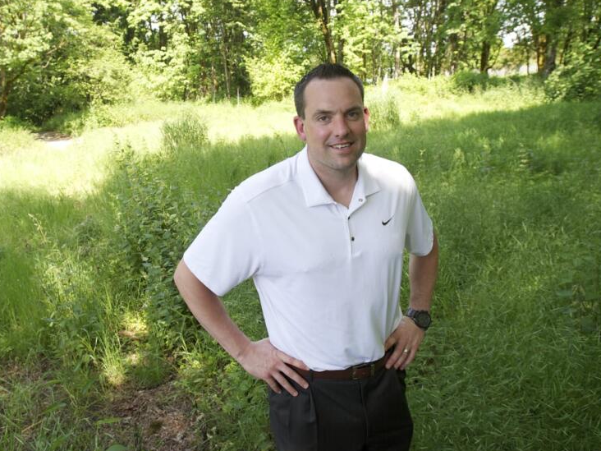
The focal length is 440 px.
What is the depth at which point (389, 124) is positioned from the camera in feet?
40.9

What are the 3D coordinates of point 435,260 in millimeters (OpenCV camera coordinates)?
(621, 152, 2176)

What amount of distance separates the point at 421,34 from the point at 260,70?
42.6 feet

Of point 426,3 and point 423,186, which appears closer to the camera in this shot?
point 423,186

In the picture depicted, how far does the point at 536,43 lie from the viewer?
30364 mm

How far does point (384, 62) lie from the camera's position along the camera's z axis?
28696mm

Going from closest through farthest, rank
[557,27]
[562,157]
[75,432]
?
[75,432] → [562,157] → [557,27]

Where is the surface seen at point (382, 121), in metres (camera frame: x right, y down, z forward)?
(2.24, -3.01, 12.54)

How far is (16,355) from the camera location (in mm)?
3524

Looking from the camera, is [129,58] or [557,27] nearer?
[557,27]

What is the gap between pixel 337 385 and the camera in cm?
173

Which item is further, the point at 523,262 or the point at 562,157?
the point at 562,157

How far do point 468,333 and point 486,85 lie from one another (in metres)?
19.1

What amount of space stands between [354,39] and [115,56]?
13.0m

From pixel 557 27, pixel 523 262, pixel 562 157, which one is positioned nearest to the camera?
pixel 523 262

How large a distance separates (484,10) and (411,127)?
57.3 ft

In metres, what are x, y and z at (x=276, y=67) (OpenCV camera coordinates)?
(-1.41, -8.58, 22.93)

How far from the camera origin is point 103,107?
65.1 feet

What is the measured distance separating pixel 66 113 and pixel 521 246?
22864mm

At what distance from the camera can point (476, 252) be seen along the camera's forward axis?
187 inches

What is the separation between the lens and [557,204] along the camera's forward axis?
18.4 ft

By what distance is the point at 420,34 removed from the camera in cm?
2989

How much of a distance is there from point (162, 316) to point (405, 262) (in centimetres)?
239
